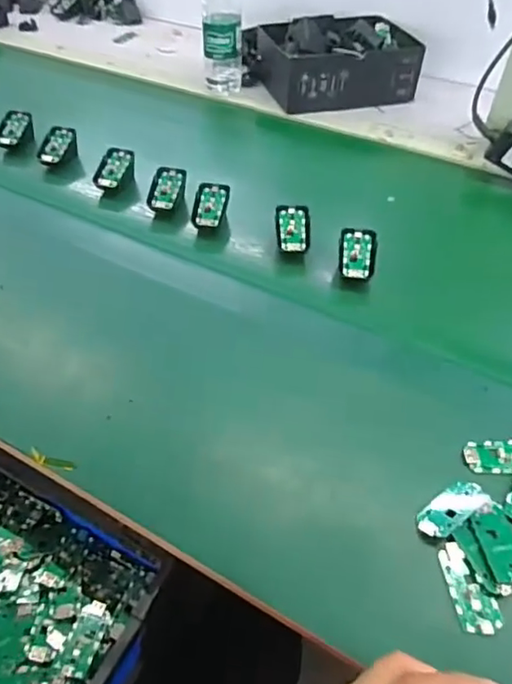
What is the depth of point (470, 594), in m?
0.406
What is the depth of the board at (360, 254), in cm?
64.0
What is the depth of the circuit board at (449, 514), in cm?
44.5
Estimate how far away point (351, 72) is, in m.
0.897
